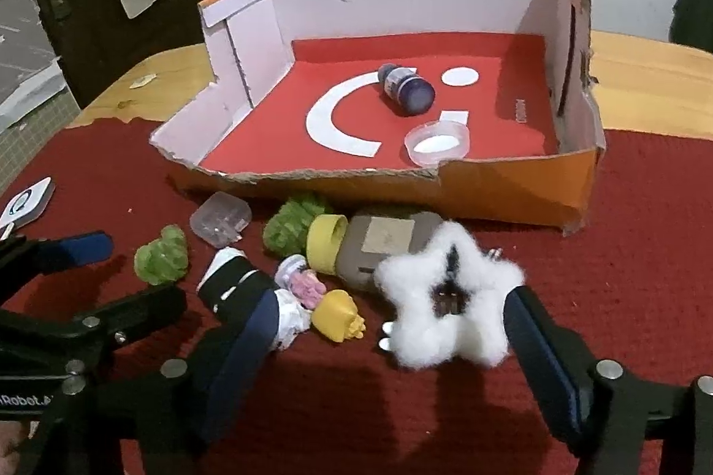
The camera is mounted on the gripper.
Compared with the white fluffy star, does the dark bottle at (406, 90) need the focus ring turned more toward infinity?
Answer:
Yes
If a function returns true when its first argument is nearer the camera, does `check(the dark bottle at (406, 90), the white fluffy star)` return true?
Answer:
No
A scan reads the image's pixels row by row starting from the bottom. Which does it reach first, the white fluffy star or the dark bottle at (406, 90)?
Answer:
The white fluffy star
